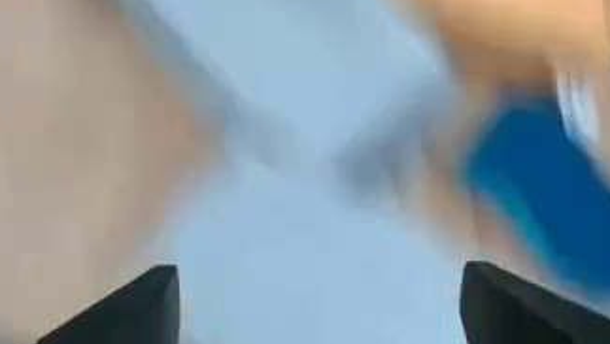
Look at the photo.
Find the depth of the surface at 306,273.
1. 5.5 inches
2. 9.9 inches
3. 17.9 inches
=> 2. 9.9 inches
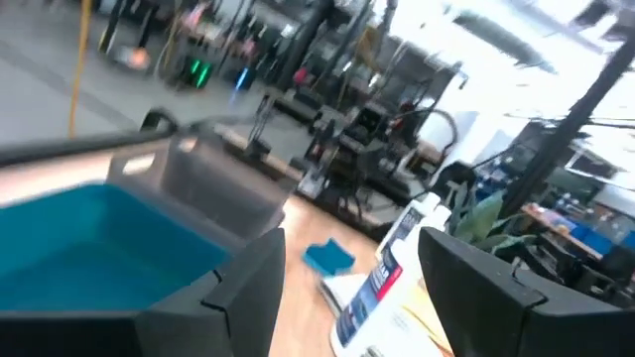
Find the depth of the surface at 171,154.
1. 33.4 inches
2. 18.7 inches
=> 2. 18.7 inches
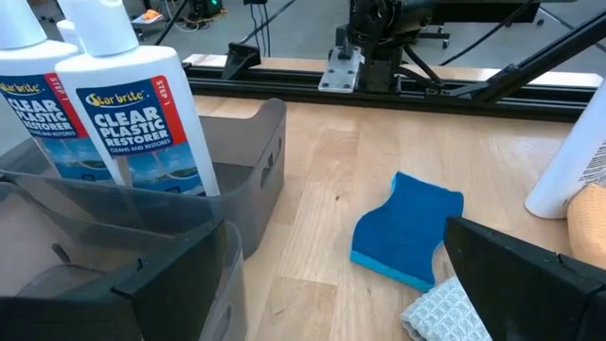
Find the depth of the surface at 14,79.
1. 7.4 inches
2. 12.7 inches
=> 1. 7.4 inches
